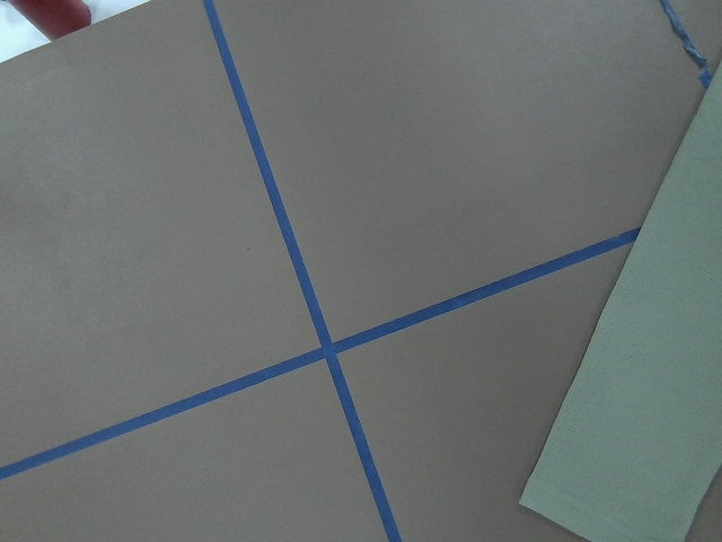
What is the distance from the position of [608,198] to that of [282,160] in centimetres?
29.4

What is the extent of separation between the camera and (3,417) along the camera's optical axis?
475 mm

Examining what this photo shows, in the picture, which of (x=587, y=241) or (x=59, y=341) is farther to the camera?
(x=59, y=341)

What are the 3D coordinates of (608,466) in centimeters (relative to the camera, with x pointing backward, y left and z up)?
(-41.7, -19.7, -15.4)

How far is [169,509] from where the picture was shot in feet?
1.46

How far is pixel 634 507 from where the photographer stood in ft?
1.35

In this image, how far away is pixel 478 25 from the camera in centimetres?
49.8

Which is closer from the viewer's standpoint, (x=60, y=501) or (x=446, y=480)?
(x=446, y=480)

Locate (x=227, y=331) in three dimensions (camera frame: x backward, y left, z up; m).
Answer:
(-0.468, 0.120, -0.051)

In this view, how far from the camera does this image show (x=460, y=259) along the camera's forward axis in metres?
0.46

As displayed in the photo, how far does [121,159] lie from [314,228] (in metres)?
0.20

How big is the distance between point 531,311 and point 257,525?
292 mm

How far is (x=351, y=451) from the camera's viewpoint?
44.0 centimetres

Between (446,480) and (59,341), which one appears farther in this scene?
(59,341)

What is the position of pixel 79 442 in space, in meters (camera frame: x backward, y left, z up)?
(-0.464, 0.250, -0.149)

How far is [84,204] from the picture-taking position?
0.51m

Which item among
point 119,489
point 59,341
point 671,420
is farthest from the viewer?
point 59,341

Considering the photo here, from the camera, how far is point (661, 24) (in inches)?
18.92

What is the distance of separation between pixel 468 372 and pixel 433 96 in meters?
0.25

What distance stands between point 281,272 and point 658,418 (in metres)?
0.34

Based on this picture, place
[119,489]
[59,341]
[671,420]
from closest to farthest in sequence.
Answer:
1. [671,420]
2. [119,489]
3. [59,341]

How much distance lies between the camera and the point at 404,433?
17.26 inches

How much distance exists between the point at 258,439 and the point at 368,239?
7.77 inches
